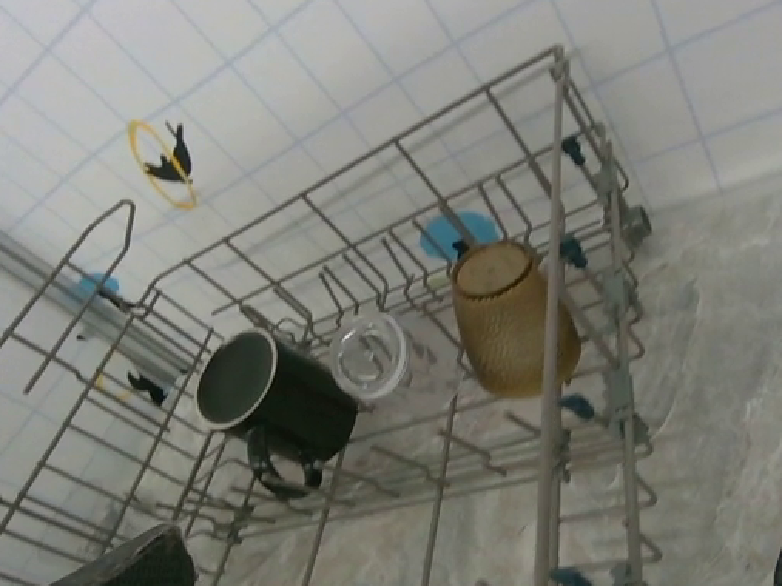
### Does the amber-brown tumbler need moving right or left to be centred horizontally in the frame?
left

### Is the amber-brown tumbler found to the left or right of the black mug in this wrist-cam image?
right

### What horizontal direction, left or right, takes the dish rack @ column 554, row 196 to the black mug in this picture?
left

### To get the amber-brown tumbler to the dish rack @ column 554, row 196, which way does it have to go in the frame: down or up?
up

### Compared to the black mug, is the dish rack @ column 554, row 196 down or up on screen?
up

